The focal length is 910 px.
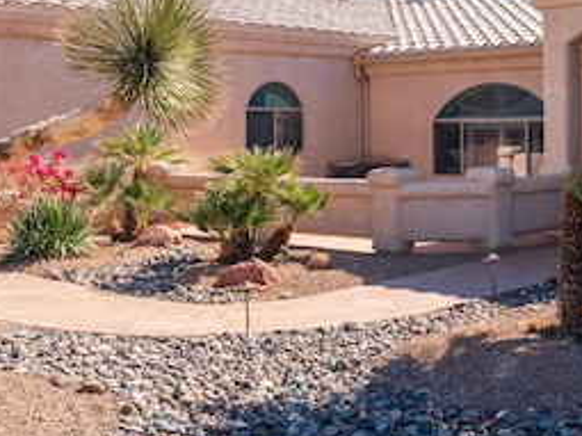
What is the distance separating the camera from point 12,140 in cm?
834

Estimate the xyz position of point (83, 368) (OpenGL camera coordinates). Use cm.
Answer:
(-177, -130, -834)

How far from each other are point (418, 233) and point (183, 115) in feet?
21.1

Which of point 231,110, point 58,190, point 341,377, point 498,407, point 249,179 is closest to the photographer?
point 498,407

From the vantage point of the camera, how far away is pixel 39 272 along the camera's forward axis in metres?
13.8

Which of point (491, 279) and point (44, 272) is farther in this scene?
point (44, 272)

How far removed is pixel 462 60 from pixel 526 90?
1705 mm

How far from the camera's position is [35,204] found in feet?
50.2

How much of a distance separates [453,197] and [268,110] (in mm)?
7658

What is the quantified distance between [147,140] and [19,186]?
2.21 m

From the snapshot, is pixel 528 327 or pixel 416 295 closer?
pixel 528 327

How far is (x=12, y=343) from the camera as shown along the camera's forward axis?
30.7 ft

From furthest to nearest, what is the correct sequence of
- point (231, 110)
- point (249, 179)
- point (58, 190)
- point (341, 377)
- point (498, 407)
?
point (231, 110)
point (58, 190)
point (249, 179)
point (341, 377)
point (498, 407)

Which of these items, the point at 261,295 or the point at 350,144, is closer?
the point at 261,295

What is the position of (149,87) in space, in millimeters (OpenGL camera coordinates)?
(-1221, 1151, -8192)

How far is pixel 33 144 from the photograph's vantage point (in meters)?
8.37

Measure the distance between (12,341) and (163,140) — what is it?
333 inches

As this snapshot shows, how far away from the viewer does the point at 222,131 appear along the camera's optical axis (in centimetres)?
1996

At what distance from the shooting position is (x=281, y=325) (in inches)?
390

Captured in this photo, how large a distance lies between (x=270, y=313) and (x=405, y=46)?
40.6 feet

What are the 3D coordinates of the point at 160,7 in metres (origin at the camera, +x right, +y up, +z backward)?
(-1.15, 1.90, -8.35)

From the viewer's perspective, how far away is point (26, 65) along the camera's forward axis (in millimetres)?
17372

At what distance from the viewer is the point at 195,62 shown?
8.88 meters
